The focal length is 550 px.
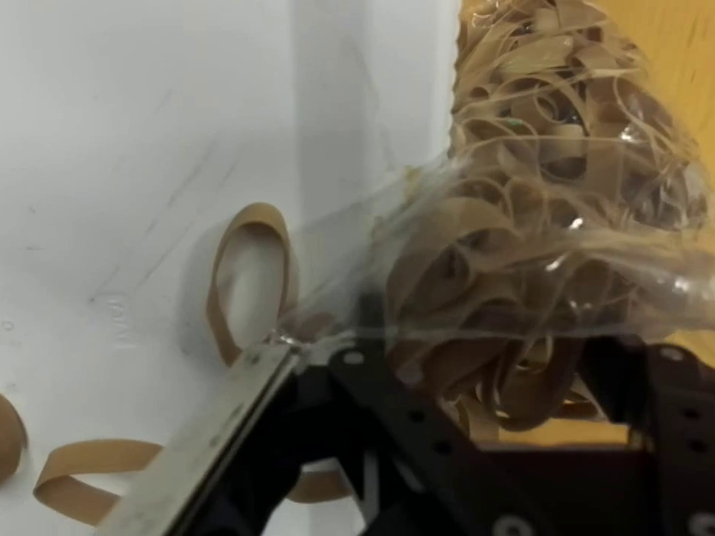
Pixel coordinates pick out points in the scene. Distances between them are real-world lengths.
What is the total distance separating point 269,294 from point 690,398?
0.12 m

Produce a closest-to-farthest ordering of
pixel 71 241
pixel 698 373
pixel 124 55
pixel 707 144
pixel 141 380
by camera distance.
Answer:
pixel 698 373 → pixel 124 55 → pixel 71 241 → pixel 141 380 → pixel 707 144

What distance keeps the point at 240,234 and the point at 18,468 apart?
4.95 inches

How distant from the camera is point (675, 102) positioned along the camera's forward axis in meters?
0.30

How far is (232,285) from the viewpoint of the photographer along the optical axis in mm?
174

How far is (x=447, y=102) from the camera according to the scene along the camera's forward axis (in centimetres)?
14.9

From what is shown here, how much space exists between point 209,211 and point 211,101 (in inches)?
1.25

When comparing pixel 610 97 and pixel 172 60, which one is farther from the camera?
pixel 610 97

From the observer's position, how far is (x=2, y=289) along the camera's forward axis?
17.1 cm

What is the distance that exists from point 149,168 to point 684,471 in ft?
0.47

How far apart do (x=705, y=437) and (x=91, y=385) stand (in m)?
0.18

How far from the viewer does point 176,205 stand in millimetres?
162

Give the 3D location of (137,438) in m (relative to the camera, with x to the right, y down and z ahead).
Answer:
(-0.079, 0.061, 0.201)

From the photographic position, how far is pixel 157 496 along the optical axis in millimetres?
86

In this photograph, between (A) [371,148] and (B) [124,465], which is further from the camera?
(B) [124,465]

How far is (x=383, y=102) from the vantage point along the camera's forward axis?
14.7 centimetres

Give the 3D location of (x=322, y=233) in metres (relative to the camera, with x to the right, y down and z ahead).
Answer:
(-0.011, -0.011, 0.166)

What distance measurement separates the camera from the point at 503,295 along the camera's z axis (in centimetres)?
14.2

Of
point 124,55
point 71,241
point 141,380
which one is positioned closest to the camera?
point 124,55

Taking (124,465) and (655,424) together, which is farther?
(124,465)

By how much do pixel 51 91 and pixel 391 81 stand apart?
0.09 m

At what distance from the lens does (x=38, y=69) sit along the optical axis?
144 mm

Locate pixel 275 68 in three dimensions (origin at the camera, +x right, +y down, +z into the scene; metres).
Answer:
(-0.021, -0.053, 0.145)
